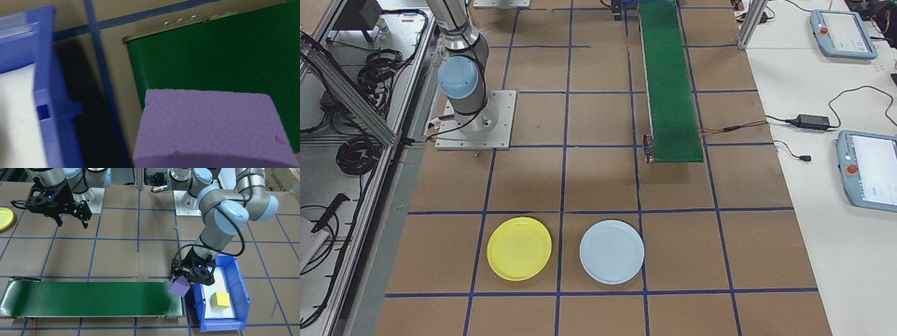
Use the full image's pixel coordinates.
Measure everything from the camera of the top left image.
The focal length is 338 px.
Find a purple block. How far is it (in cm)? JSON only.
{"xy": [211, 154], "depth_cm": 12.1}
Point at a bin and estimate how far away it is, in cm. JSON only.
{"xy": [54, 128], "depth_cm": 24.3}
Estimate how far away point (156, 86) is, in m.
0.322
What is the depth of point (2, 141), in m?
0.339
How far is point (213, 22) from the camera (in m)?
0.334
